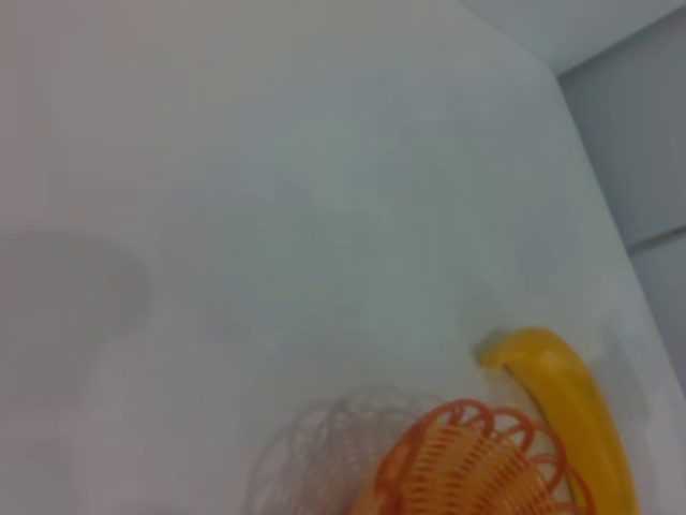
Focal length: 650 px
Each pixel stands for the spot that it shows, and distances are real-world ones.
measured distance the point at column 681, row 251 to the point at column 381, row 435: 60.7 cm
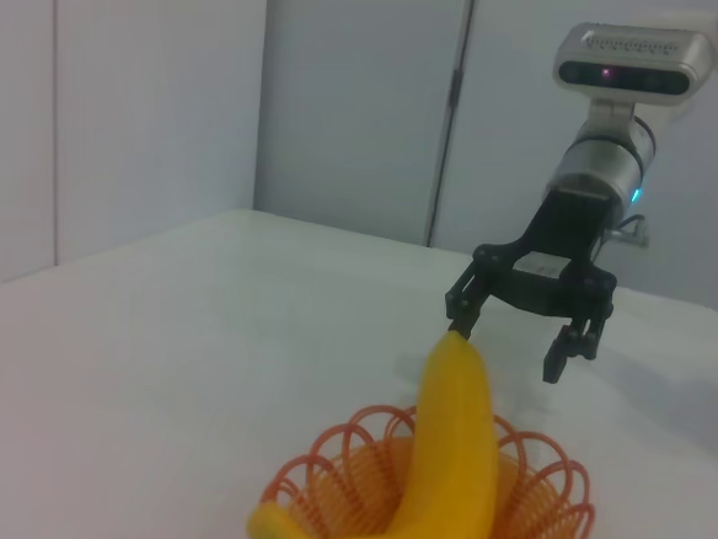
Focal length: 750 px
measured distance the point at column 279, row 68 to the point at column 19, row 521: 68.8 cm
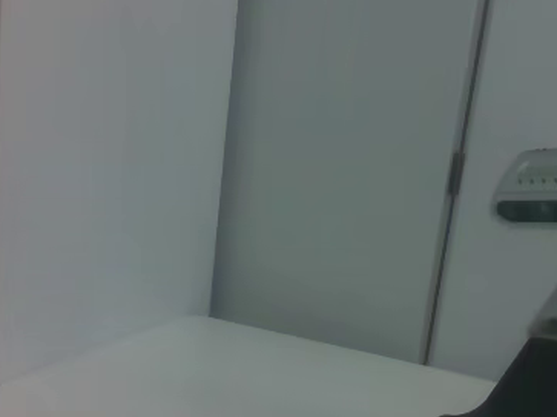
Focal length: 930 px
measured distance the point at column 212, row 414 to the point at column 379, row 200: 31.7 cm
